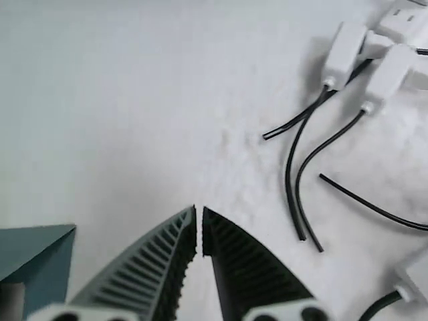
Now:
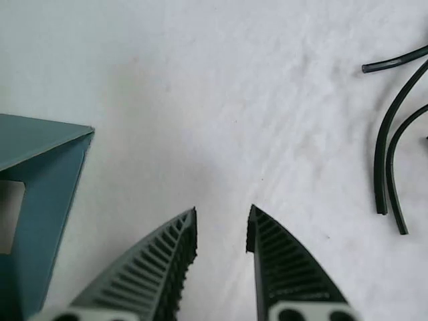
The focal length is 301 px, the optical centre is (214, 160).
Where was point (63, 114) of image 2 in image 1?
[49, 218]
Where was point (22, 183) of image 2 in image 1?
[22, 284]
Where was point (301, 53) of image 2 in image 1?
[221, 134]
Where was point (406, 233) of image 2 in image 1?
[322, 250]
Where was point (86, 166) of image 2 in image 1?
[73, 257]
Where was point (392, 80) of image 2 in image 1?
[287, 141]
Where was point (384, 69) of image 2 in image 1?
[278, 134]
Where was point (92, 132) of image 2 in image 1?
[74, 227]
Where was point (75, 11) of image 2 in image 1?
[48, 136]
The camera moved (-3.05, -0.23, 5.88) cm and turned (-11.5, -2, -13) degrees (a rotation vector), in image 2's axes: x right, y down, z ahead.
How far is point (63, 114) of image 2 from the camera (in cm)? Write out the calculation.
Same point in image 1: (49, 218)
Lens distortion: small
Without the rotation = (49, 218) rotated by (11.5, 2, 13) degrees = (61, 121)
Shift in y = 121 - 114 = 7 px, too small to triangulate
Depth ≈ 22.7 cm
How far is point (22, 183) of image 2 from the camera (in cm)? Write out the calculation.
Same point in image 1: (22, 284)
Lens distortion: small
Without the rotation = (22, 284) rotated by (11.5, 2, 13) degrees = (30, 175)
Shift in x = 30 - 22 = 8 px, too small to triangulate
Depth ≈ 22.1 cm
